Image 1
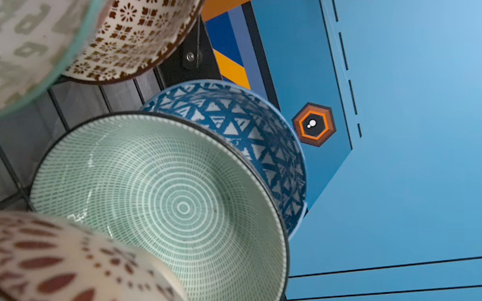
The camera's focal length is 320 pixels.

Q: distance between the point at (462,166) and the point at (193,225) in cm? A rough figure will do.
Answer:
31
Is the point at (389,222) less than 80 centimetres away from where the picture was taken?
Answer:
Yep
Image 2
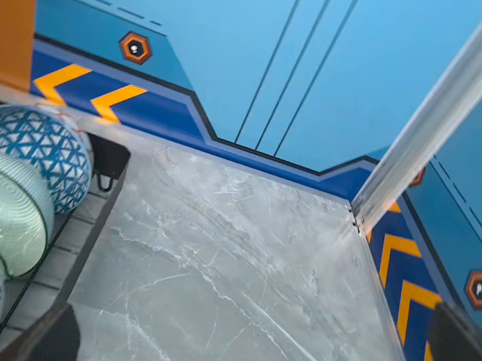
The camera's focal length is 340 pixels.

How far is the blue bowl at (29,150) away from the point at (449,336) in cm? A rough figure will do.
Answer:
33
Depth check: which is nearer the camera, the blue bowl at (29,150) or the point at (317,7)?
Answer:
blue bowl at (29,150)
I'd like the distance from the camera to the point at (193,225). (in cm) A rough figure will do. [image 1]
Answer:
16
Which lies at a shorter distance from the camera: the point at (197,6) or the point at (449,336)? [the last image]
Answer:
point at (449,336)
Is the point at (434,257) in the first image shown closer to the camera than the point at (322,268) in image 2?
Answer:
Yep
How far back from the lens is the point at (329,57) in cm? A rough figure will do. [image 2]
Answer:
48
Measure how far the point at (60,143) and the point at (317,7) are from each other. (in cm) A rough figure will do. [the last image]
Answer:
35
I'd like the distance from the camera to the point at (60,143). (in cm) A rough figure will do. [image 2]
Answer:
32
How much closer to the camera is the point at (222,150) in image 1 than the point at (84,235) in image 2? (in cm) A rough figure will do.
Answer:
26
